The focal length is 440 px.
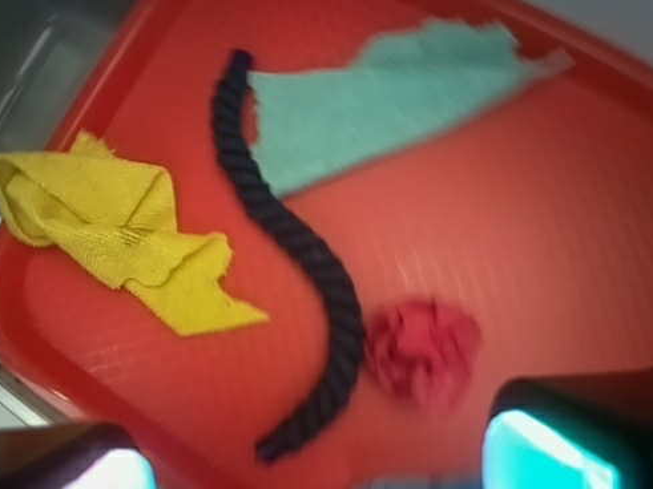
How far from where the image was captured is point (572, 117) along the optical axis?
23.0 cm

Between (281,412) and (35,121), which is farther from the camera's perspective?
(35,121)

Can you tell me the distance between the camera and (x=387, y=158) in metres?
0.234

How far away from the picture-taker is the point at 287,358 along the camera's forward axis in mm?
217

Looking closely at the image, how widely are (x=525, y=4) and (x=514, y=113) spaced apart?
0.061 metres

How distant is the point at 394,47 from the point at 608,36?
0.119 meters

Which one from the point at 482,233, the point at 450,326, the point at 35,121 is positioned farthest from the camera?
the point at 35,121

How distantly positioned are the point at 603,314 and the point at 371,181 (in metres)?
0.133

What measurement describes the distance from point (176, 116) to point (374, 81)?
112 mm

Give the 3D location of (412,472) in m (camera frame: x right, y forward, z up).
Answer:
(0.041, 0.201, -0.109)

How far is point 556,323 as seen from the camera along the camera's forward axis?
21.1cm

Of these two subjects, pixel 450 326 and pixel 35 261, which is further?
pixel 35 261

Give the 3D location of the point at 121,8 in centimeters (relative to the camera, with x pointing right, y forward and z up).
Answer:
(-13.5, 28.5, 15.7)

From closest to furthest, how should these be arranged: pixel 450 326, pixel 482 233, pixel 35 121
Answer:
pixel 450 326, pixel 482 233, pixel 35 121

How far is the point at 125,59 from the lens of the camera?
248 millimetres

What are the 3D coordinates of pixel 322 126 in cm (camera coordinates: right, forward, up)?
(-0.2, 23.5, 6.2)

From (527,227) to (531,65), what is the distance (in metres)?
0.088

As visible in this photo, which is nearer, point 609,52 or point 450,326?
point 450,326

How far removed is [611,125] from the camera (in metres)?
0.228

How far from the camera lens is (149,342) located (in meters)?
0.225

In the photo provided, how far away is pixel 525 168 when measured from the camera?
0.227 metres

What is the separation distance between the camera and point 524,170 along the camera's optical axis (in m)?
0.227

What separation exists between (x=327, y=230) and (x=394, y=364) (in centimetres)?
7.9
